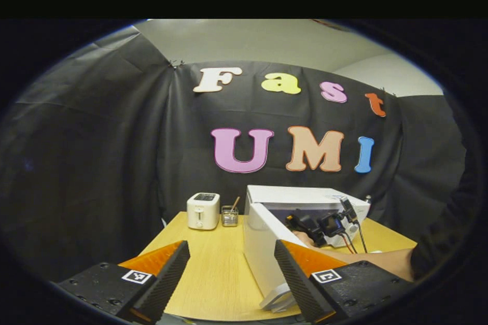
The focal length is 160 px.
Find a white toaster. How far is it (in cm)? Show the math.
Position in the image: (204, 210)
Edges: (186, 211), (219, 211)
Span in the image = 219 - 186 = 33 px
Physical span: about 13.4 cm
Distance from the camera = focal length * physical span / span in the image = 160 * 13.4 / 33 = 65.0 cm
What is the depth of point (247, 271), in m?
0.416
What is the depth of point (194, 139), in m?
0.807
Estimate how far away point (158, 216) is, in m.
0.902
